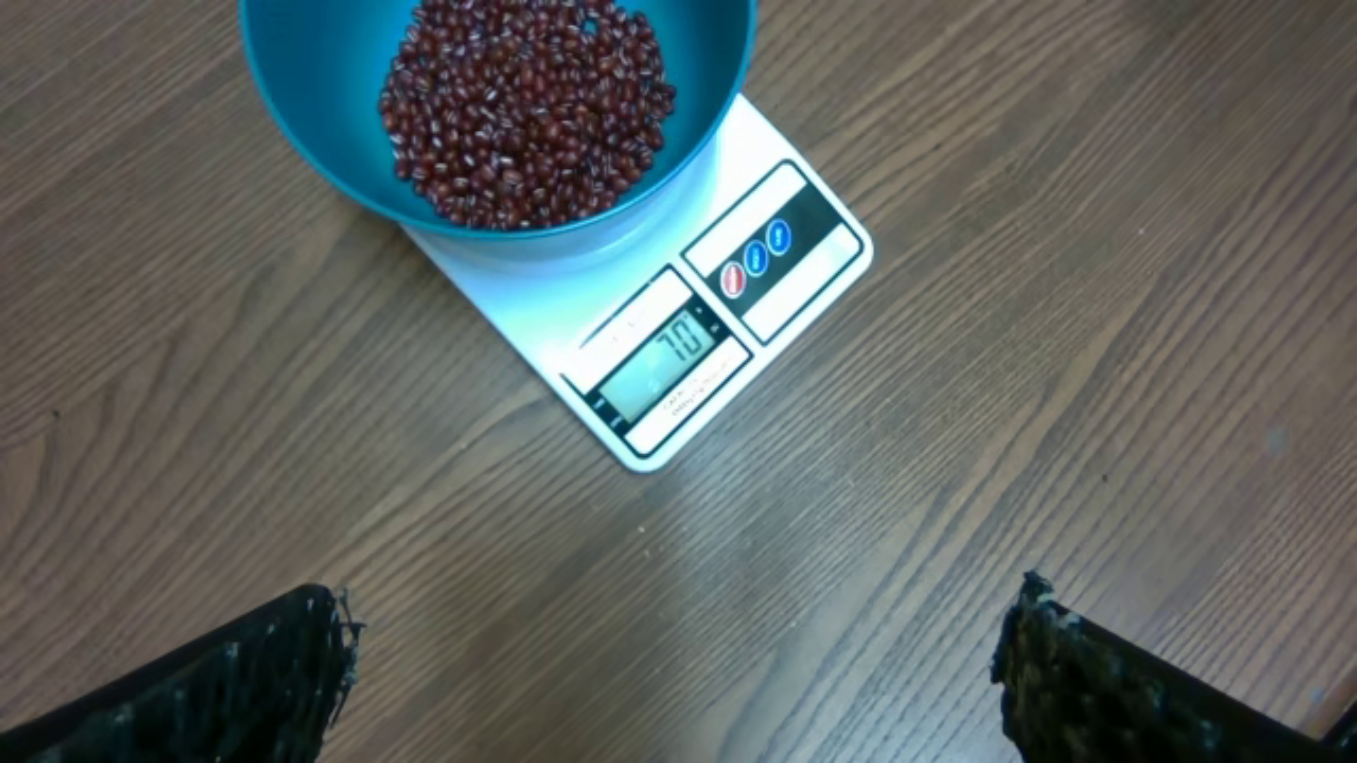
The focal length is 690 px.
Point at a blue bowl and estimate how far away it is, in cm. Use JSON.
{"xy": [323, 43], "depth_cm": 25.0}
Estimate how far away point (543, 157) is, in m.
0.27
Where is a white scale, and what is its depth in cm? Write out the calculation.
Pixel: (647, 318)
Endpoints: (525, 356), (773, 125)
Size in pixels = √((773 − 525)² + (356 − 125)²) = 339 px
Physical size ≈ 15.1 cm
Distance = focal length × physical size / size in pixels = 690 × 15.1 / 339 = 30.7 cm
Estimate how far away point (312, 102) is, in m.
0.24
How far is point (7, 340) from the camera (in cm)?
29.9
